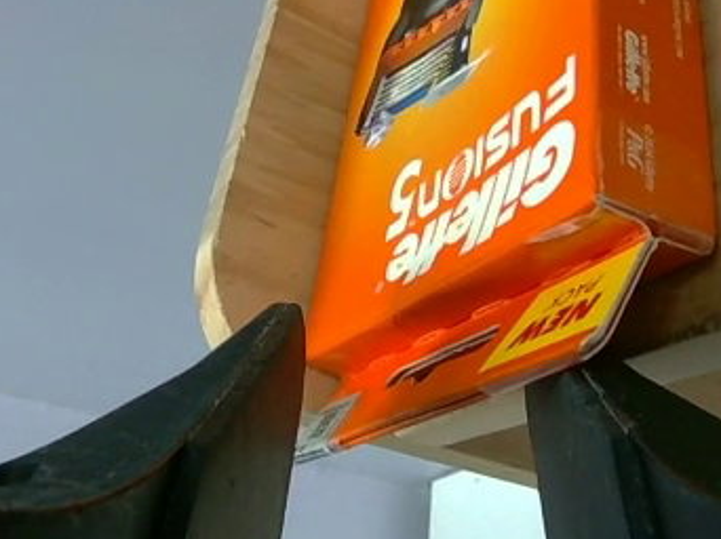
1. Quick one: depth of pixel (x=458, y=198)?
Approximately 152mm.
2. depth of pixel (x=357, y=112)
Approximately 221mm.
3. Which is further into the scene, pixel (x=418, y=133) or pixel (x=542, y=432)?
Pixel (x=418, y=133).
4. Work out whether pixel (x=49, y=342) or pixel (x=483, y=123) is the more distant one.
Pixel (x=49, y=342).
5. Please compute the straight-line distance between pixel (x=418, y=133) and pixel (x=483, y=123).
Approximately 28mm.
